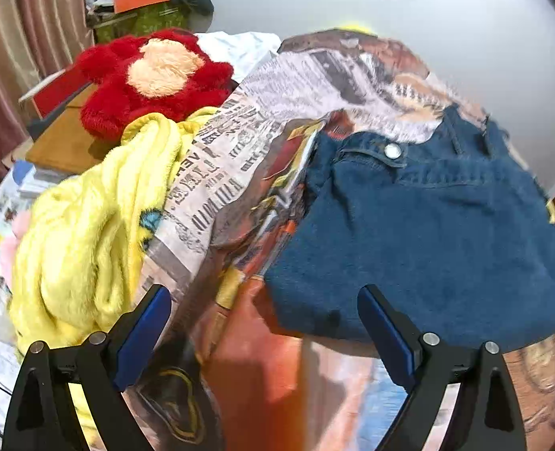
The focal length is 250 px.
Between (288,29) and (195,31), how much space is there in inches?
24.24

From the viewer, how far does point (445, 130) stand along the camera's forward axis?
248 millimetres

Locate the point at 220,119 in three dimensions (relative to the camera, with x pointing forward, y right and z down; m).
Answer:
(0.278, -0.069, -0.132)

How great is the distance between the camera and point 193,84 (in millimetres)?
341

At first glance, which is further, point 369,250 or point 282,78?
point 282,78

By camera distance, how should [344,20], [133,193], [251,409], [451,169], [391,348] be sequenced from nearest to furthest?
[391,348], [251,409], [133,193], [451,169], [344,20]

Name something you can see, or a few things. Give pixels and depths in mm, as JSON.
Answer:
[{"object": "folded denim jacket", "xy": [434, 242], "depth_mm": 198}]

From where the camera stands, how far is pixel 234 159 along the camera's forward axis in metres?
0.243

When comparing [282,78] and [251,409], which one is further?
[282,78]

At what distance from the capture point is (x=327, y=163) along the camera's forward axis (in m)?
0.237

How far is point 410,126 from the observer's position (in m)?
0.304

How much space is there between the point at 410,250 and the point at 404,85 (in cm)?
43.1

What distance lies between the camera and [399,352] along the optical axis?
70 millimetres

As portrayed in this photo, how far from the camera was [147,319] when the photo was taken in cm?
8.1

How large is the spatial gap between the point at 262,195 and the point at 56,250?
184 millimetres

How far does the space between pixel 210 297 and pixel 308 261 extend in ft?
0.325

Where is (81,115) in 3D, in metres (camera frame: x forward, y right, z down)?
(0.243, -0.282, -0.159)

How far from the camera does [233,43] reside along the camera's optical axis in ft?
1.887
